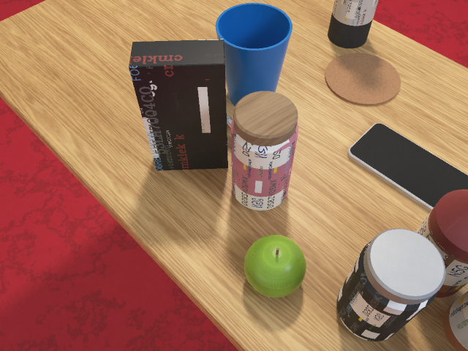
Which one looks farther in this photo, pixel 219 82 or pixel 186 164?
pixel 186 164

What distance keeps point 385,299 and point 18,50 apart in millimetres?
614

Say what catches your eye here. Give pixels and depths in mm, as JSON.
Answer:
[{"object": "cup", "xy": [254, 34], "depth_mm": 549}, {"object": "phone", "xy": [406, 166], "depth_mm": 505}]

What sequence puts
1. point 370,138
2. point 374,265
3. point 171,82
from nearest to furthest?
point 374,265
point 171,82
point 370,138

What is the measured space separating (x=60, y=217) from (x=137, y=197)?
2.790ft

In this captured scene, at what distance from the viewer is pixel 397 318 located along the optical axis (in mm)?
335

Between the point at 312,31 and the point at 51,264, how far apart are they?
918mm

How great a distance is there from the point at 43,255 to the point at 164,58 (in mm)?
967

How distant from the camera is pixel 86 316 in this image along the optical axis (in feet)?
3.52

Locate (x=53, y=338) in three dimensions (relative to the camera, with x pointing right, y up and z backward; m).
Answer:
(-0.444, -0.401, -1.044)

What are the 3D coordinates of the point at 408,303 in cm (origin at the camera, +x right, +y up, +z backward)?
(12.9, -9.5, -31.4)

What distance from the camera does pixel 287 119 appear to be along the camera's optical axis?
15.19 inches

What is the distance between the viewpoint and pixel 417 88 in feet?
1.94

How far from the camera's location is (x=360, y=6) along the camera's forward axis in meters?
0.58

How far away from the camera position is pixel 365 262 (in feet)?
1.08

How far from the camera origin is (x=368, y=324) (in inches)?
14.27

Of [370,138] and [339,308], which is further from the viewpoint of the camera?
[370,138]

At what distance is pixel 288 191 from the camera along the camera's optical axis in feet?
1.62
